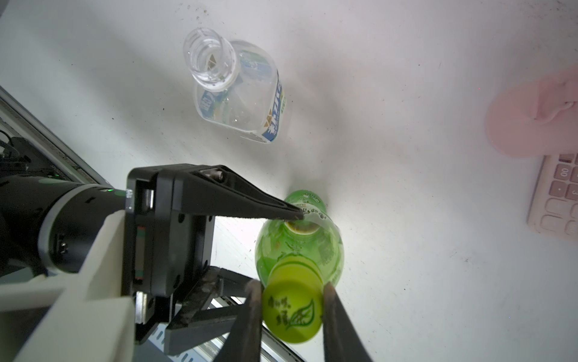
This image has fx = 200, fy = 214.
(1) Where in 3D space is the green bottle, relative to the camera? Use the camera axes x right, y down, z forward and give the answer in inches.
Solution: 0.2, 1.6, 5.1
